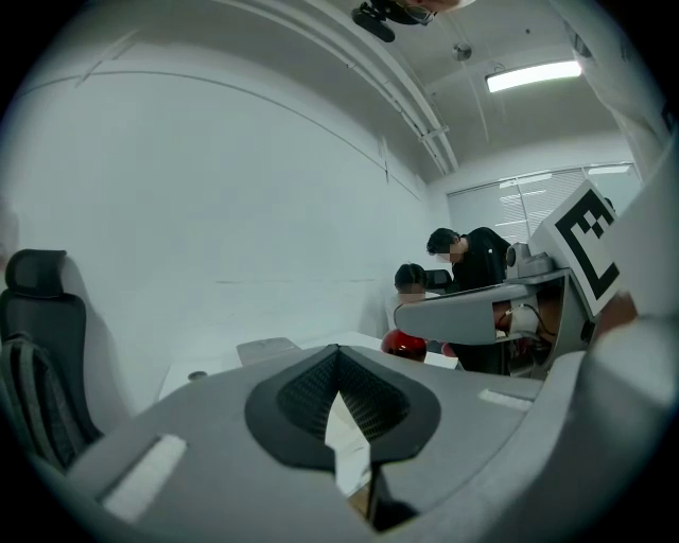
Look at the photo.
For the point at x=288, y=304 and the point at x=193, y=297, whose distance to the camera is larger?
the point at x=288, y=304
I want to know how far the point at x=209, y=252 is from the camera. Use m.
about 0.52 m
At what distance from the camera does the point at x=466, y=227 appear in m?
about 2.06 m
